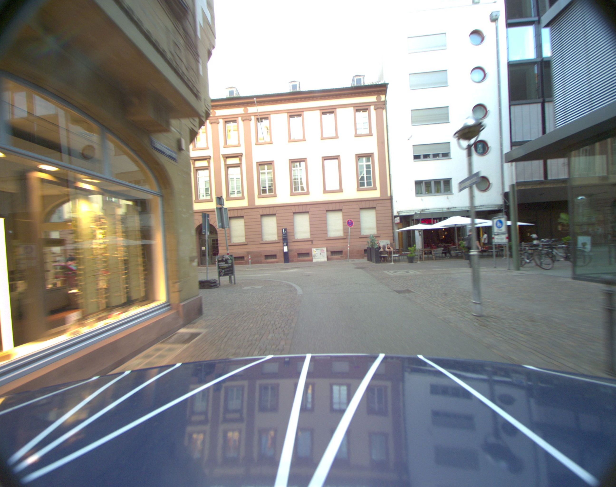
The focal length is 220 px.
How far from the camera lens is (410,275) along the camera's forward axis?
9.62 metres

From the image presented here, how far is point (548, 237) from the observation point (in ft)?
55.8

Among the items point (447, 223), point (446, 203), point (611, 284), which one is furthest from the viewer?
point (446, 203)

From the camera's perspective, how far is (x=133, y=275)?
146 inches

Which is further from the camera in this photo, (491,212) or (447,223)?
(491,212)

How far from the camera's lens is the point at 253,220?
703 inches

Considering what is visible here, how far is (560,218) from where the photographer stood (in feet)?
55.6

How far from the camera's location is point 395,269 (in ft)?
38.5

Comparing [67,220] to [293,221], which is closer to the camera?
[67,220]

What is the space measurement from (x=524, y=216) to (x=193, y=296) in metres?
23.1

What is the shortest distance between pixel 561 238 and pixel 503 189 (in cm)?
574

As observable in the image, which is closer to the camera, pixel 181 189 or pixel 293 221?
pixel 181 189

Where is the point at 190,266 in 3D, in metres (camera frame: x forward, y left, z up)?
(4.59, 2.53, -0.45)

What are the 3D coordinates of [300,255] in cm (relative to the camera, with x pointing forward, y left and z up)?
(1786, 76, -83)

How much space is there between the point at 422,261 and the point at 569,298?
9.11 metres

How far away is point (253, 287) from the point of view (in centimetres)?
884

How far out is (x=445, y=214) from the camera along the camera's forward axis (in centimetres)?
1719

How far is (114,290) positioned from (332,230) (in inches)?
608

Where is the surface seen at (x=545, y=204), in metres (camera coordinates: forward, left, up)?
(17.18, -18.77, 3.27)

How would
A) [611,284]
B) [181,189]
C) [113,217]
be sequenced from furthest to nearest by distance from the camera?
[611,284] > [181,189] > [113,217]

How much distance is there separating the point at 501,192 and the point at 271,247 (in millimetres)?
18661

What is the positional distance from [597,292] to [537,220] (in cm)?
1579

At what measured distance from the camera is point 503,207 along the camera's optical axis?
55.4 feet
